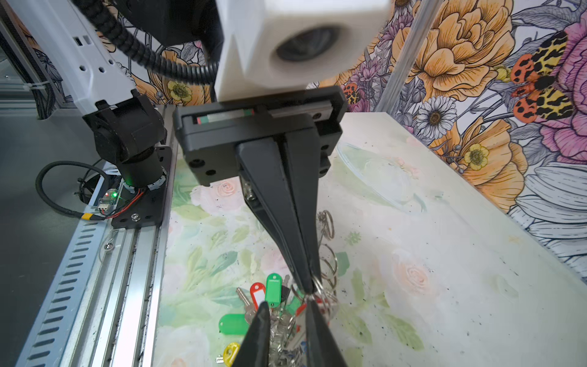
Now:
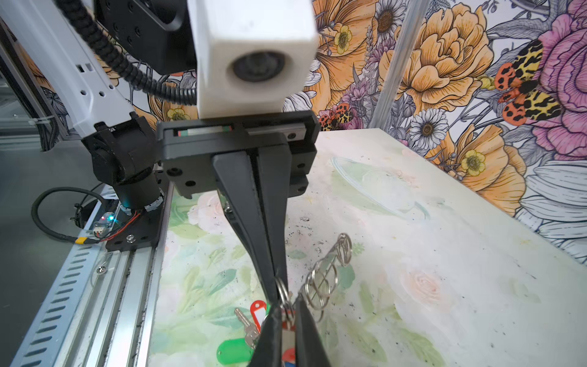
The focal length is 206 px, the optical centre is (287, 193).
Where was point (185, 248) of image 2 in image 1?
[188, 229]
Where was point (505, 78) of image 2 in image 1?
[522, 71]
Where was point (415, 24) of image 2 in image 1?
[436, 0]
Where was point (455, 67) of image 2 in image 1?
[472, 53]
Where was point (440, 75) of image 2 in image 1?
[456, 61]
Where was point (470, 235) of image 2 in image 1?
[462, 230]
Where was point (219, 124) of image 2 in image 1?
moved
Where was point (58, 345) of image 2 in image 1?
[73, 314]
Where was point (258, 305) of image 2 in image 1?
[257, 287]
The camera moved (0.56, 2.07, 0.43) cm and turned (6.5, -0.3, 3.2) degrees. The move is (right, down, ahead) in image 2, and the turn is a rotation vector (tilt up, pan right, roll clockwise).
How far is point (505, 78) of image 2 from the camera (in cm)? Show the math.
Same point in image 1: (522, 71)
Lens distortion: small, but non-square pixels can throw off triangulation
Depth by eye ≈ 47.6 cm
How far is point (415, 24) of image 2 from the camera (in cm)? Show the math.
Same point in image 1: (436, 0)
Lens distortion: small, but non-square pixels can throw off triangulation
Depth by eye ≈ 64.6 cm
